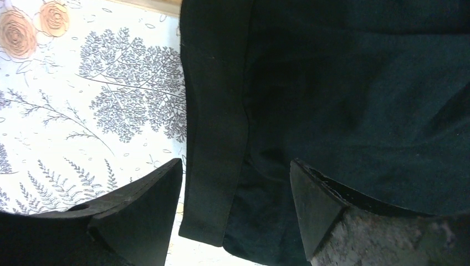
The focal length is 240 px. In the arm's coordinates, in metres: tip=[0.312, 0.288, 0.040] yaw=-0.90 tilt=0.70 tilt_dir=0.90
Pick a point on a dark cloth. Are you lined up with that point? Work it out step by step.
Dark cloth: at (328, 80)
Spot straight below the gripper: (243, 151)
Gap right in the image ≈ 0.056 m
Gap up in the image ≈ 0.051 m
Image right, in the arm's axes = (cos(yaw), sin(yaw)) = (cos(-0.90), sin(-0.90)) = (0.622, -0.783)
Image up, in the arm's axes = (-sin(yaw), cos(yaw)) = (0.783, 0.622)
Move = gap right * image right + gap up * image up = 0.056 * (0.622, -0.783) + 0.051 * (0.783, 0.622) = (0.075, -0.012) m
Goal = tip + move = (0.312, 0.288) + (0.075, -0.012) = (0.387, 0.276) m
Length of the move = sqrt(0.075^2 + (-0.012)^2) = 0.076 m
Lined up (within 0.02 m)? 0.076 >= 0.02, so no
